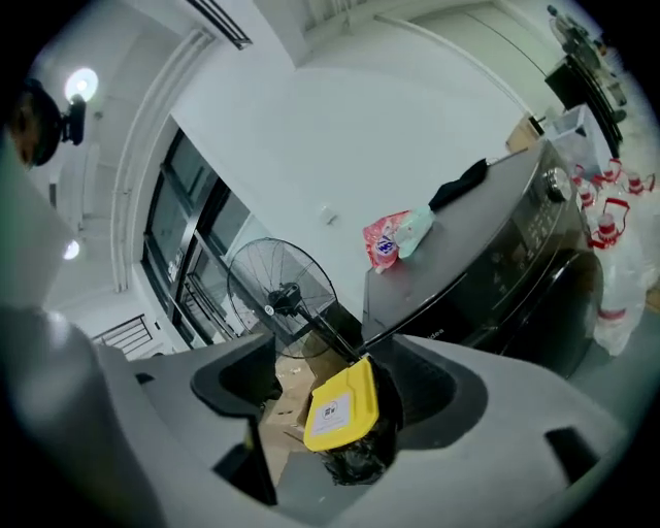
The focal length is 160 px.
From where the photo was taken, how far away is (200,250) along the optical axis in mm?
1777

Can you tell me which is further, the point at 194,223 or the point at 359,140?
the point at 194,223

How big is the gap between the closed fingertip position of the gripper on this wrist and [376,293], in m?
0.333

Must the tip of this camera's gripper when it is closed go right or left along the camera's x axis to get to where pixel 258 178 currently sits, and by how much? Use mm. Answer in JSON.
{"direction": "left", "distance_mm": 570}

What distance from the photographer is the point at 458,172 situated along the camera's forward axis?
30.27 inches

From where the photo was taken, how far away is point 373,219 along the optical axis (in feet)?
3.145

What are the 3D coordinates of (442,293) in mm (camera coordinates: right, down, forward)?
(165, 49, 199)

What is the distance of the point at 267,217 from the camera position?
3.663 ft

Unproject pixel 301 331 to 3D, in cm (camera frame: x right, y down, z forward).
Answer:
(-33.1, 79.1, 161.6)

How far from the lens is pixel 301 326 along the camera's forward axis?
1599 millimetres

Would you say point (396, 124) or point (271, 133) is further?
point (271, 133)

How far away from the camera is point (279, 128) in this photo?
96.1 centimetres

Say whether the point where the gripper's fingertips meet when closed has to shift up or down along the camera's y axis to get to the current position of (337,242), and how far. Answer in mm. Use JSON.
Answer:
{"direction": "up", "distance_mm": 171}

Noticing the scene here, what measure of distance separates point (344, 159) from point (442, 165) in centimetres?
65.0

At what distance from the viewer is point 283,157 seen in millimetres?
1004

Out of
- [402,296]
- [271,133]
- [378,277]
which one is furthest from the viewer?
[271,133]

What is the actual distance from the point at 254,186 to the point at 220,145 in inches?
26.79

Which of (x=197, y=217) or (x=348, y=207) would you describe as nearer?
(x=348, y=207)

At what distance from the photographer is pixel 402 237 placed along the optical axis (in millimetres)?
422

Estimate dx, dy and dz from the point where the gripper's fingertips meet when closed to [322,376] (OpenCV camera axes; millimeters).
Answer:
(-66, 863, 943)

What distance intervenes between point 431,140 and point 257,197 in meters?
1.324

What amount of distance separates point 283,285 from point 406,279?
2.781 ft

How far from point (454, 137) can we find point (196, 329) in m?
4.053

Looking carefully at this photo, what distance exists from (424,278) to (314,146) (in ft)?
3.654

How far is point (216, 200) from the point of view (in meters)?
1.607

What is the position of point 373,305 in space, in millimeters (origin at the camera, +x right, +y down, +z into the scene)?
(103, 111, 362)

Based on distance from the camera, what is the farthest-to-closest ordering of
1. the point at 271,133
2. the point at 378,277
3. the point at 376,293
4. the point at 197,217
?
the point at 197,217, the point at 271,133, the point at 378,277, the point at 376,293
